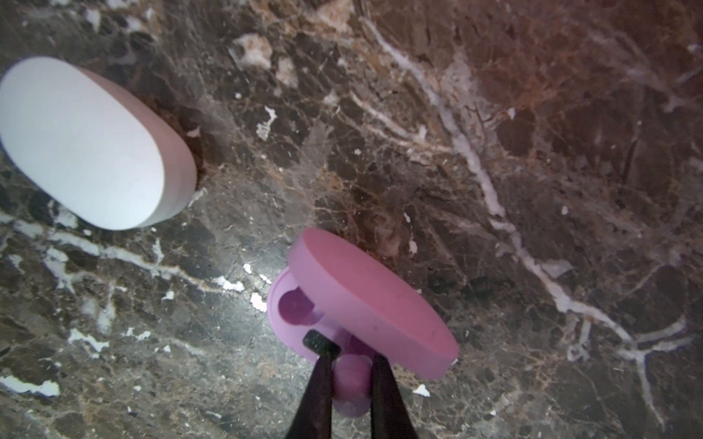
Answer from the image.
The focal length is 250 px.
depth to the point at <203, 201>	10.9 cm.
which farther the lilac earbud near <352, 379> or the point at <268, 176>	The point at <268, 176>.
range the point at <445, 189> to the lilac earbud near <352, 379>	7.8 cm.
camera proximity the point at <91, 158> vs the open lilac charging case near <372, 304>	The open lilac charging case near <372, 304>.
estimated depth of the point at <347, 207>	10.9 cm.
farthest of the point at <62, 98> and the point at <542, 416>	The point at <542, 416>.
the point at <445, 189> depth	10.7 cm.
